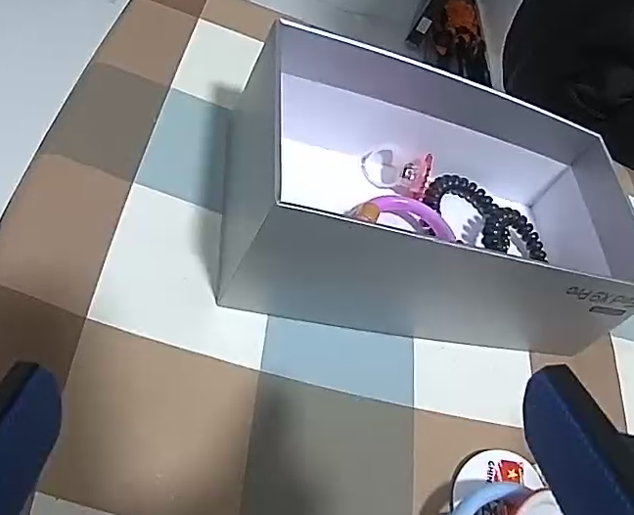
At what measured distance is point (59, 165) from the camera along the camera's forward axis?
0.220 m

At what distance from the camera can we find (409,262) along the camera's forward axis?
20.0 cm

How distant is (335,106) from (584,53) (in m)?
0.409

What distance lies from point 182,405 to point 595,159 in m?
0.232

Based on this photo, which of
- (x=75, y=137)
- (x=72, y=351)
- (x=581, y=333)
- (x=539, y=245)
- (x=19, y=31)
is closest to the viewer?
(x=72, y=351)

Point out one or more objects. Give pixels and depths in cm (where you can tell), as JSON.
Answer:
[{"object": "purple bangle", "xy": [413, 220]}, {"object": "open grey box", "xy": [418, 269], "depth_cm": 20.4}, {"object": "black coil tie", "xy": [496, 210]}]

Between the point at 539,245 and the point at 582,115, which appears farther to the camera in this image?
the point at 582,115

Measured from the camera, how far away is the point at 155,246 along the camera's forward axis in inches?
8.71

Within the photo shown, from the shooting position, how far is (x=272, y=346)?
0.219 meters

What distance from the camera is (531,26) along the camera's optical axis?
648 millimetres

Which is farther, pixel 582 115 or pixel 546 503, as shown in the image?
pixel 582 115

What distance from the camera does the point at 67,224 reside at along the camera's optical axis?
209 mm

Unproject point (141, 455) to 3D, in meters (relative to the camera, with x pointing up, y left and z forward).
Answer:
(-0.063, 0.054, 0.178)

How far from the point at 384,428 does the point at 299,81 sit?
0.147m

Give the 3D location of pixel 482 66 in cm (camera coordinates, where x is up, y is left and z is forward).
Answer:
(38.2, -34.0, 114.7)

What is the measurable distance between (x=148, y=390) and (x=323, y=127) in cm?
14.6

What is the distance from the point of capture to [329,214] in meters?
0.178

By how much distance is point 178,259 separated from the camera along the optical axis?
0.222 m
